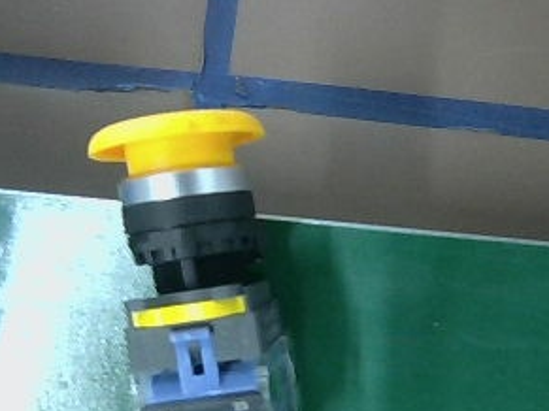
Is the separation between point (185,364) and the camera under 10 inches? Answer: yep
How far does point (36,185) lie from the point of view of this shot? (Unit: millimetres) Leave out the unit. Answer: 303
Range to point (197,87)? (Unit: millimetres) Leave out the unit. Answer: 298
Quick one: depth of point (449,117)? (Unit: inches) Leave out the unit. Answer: 11.3
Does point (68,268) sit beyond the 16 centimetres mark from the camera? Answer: yep
